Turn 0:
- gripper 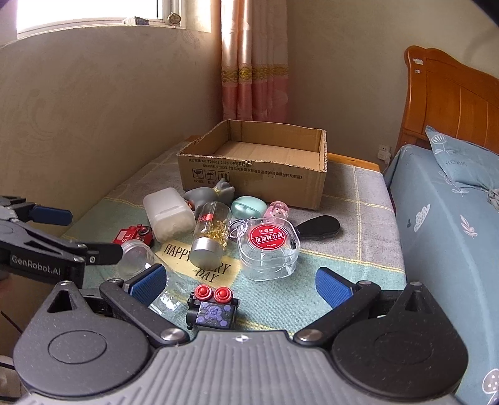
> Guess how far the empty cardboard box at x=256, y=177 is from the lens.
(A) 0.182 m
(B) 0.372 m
B
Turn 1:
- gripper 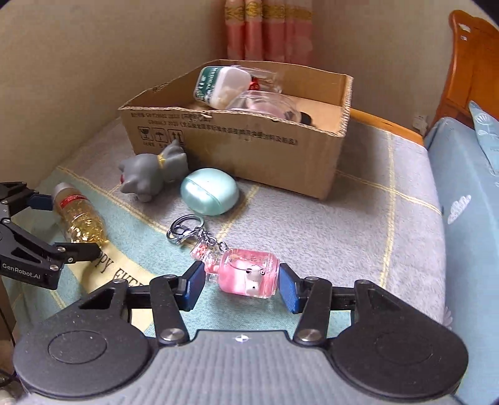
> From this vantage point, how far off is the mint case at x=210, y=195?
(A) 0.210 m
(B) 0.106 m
A
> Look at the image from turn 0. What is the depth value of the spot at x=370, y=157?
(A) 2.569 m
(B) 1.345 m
B
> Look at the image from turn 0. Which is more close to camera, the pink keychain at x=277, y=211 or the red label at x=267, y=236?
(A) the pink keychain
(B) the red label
B
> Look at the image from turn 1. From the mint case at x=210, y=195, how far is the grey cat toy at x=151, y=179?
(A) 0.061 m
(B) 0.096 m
A
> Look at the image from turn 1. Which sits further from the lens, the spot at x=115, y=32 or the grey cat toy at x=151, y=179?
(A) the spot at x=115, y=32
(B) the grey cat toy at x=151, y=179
A
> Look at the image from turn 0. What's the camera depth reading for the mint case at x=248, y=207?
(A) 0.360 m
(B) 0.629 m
A
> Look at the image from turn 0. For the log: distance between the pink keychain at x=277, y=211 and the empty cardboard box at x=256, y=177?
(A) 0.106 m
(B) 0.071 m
B
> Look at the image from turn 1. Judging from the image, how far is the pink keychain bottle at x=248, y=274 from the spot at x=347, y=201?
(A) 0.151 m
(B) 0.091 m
A
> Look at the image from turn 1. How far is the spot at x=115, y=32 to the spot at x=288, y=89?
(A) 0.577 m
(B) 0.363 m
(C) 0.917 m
B
